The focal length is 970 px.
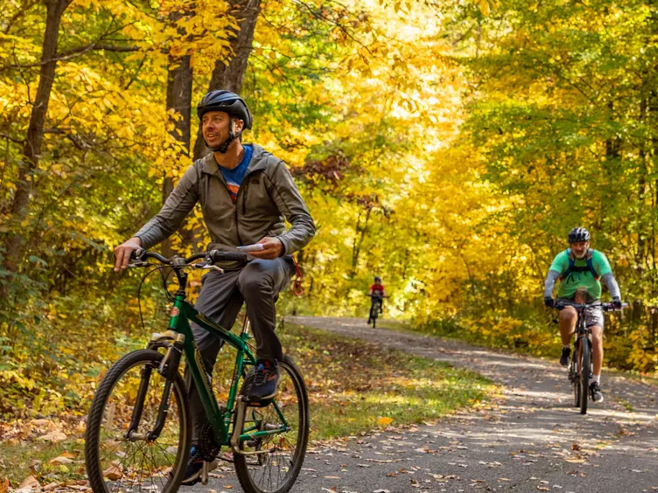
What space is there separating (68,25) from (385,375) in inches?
325

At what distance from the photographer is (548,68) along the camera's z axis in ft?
71.5

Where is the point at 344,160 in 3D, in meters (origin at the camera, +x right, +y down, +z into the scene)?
(0.34, -1.90, 21.44)

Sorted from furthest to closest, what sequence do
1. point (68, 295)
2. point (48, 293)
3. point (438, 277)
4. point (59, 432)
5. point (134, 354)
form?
point (438, 277), point (68, 295), point (48, 293), point (59, 432), point (134, 354)

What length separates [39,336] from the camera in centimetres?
1148

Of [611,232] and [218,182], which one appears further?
[611,232]

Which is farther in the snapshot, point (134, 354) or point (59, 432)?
point (59, 432)

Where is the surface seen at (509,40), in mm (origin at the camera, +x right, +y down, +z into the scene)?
(4068, -4640, 21882)

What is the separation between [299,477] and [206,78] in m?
12.3

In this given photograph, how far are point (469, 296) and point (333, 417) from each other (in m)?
21.0

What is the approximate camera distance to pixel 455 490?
6.92 meters

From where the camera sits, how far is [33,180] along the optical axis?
11385mm

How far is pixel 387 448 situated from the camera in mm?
8840

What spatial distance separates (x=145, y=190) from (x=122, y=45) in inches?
209

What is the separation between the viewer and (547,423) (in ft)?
37.3

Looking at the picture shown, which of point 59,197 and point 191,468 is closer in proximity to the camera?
point 191,468

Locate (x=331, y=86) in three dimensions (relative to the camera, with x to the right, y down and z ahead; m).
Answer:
(0.05, -3.29, 20.04)

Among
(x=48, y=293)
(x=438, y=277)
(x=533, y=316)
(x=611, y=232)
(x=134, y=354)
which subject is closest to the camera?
(x=134, y=354)

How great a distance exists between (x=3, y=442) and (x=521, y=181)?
1634cm

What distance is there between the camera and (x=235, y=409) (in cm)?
574

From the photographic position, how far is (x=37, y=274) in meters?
13.8

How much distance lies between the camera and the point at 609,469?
8.24 m

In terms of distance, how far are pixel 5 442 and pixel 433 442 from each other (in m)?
3.96
